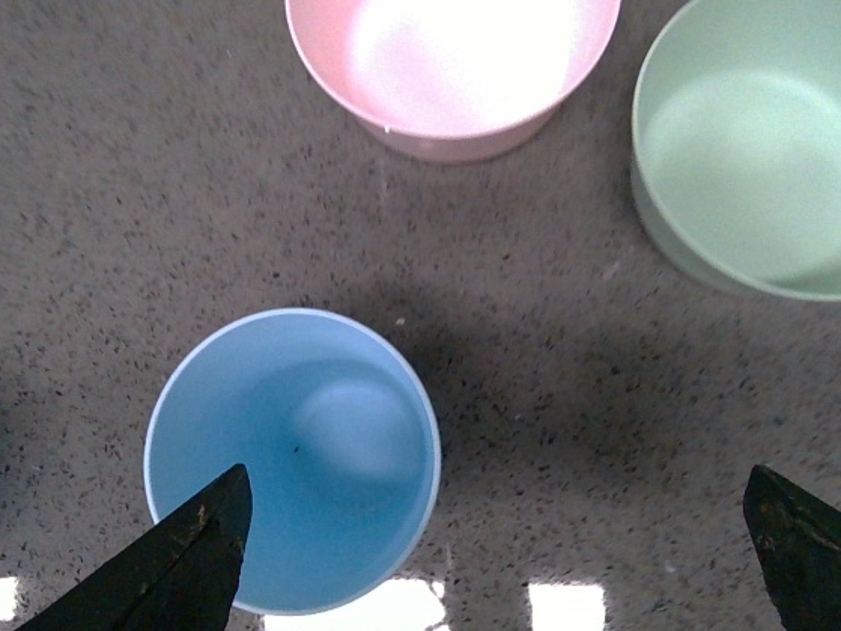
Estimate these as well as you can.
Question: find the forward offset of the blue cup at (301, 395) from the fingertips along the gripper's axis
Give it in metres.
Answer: The forward offset of the blue cup at (301, 395) from the gripper's fingertips along the gripper's axis is 0.110 metres.

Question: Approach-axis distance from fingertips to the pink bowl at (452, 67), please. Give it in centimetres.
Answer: The gripper's remaining advance to be level with the pink bowl at (452, 67) is 20.3 centimetres.

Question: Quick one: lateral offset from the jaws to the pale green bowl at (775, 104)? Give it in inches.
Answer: The lateral move that lines the hand up with the pale green bowl at (775, 104) is 5.0 inches right.

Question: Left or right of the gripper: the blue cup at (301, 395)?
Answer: With the gripper as reference, the blue cup at (301, 395) sits to the left.

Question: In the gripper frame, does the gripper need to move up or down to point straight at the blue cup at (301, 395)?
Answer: To aim directly at the blue cup at (301, 395), the end effector must shift, in its own frame, down.

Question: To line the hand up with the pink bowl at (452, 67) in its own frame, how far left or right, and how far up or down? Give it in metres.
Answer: The alignment correction needed for the pink bowl at (452, 67) in gripper coordinates is 0.002 metres left and 0.045 metres up.

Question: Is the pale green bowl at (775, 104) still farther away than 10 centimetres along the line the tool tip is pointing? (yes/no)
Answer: Yes.

